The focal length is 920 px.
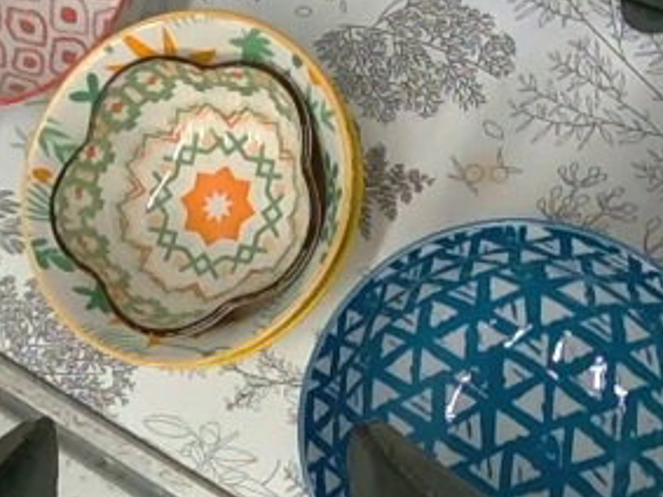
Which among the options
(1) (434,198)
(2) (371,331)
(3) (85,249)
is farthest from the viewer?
(1) (434,198)

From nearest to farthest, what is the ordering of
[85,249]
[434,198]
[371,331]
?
[371,331] → [85,249] → [434,198]

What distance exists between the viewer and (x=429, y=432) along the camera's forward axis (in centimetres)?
30.0

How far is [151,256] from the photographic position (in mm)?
341

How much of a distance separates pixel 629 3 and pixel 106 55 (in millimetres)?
183

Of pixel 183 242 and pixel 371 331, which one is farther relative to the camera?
pixel 183 242

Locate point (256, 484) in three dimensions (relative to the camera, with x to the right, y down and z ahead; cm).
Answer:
(-2.9, 9.2, 35.3)

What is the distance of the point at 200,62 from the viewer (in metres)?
0.324

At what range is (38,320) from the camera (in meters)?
0.385

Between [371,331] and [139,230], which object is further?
[139,230]

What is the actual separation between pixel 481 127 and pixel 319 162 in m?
0.075

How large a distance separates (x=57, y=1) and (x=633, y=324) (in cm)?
27.1

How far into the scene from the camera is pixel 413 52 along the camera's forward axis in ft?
1.193

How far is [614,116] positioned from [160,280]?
0.173 meters

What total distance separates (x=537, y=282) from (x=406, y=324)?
0.134 feet

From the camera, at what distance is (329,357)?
267 millimetres

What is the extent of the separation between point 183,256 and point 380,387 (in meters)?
0.094

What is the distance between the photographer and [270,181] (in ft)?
1.100

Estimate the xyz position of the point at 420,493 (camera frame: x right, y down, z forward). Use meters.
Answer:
(0.010, 0.027, 0.104)

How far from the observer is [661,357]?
273 millimetres

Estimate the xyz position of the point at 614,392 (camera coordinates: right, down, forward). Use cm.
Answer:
(8.5, 4.4, 28.8)

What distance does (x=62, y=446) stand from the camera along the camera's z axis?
0.375 m

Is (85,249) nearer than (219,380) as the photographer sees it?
Yes
